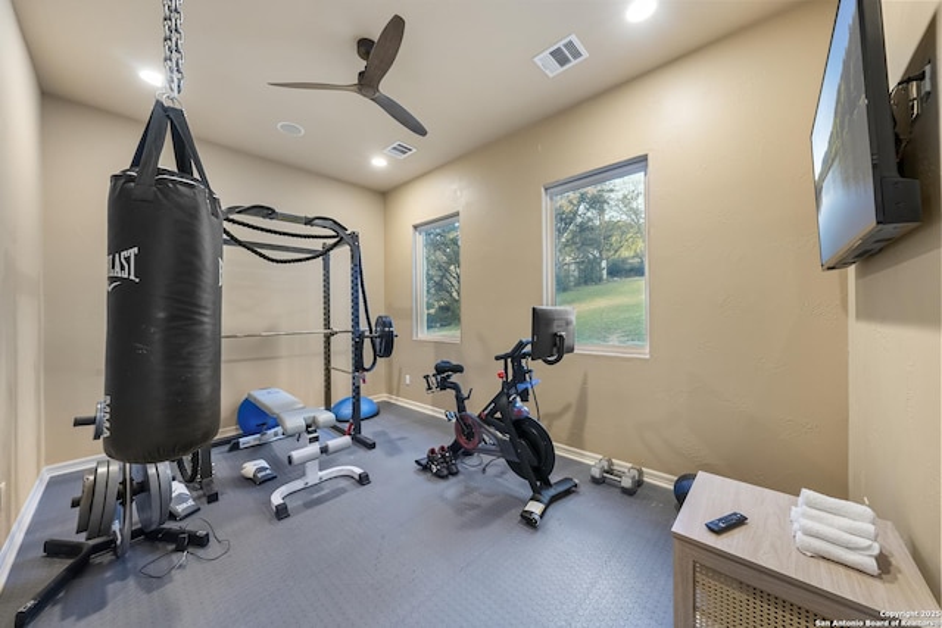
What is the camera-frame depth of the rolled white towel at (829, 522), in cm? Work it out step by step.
Opposite edges: (792, 509), (877, 534)
Real span across the view ≈ 26.6 cm
Span in pixels = √((877 − 792)² + (534 − 509)²) = 89 px
Focal length ≈ 340 px
Depth = focal length × real span / span in pixels = 340 × 26.6 / 89 = 101.6 cm
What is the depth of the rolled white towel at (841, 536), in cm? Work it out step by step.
Opposite edges: (794, 523), (879, 551)
Real span across the view ≈ 25.7 cm
Span in pixels = √((879 − 794)² + (551 − 523)²) = 89 px
Depth = focal length × real span / span in pixels = 340 × 25.7 / 89 = 98.2 cm
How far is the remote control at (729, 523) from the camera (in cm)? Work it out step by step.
Opposite edges: (708, 531), (745, 515)
Real span across the view ≈ 13.3 cm
Span in pixels = √((745 − 708)² + (531 − 515)²) = 40 px
Depth = focal length × real span / span in pixels = 340 × 13.3 / 40 = 113.0 cm
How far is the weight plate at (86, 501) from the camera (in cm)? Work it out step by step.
Opposite edges: (90, 469), (80, 533)
Real span across the view ≈ 31.8 cm
Span in pixels = √((90 − 80)² + (533 − 469)²) = 65 px
Depth = focal length × real span / span in pixels = 340 × 31.8 / 65 = 166.3 cm
